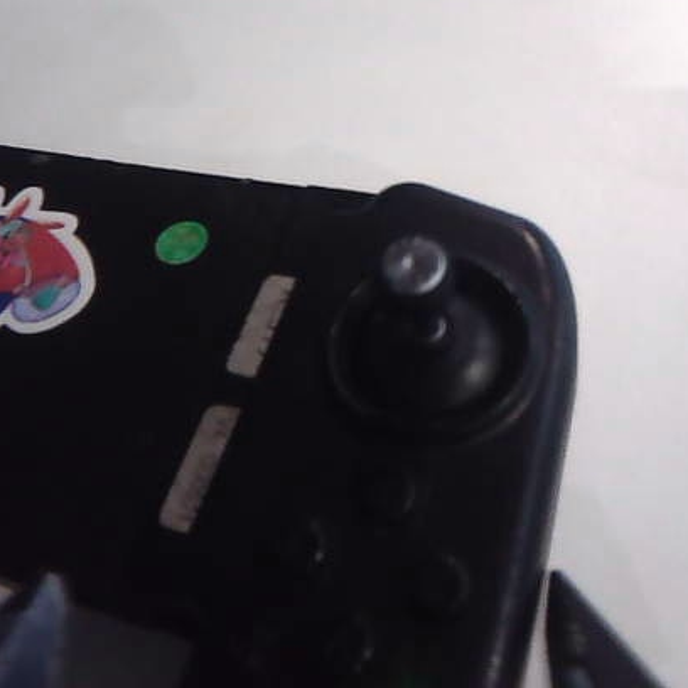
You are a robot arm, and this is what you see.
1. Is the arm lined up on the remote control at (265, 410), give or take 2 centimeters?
Yes
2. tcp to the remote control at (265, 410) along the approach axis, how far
Approx. 1.1 inches
